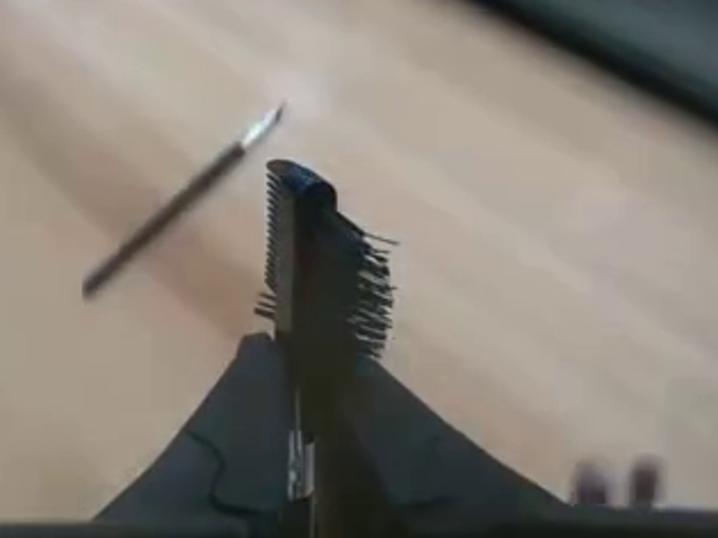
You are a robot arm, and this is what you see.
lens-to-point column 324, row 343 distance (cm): 10.3
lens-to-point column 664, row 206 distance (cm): 36.8
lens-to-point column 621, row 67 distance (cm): 42.7
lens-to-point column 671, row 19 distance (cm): 233.5
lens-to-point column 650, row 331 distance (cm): 31.6
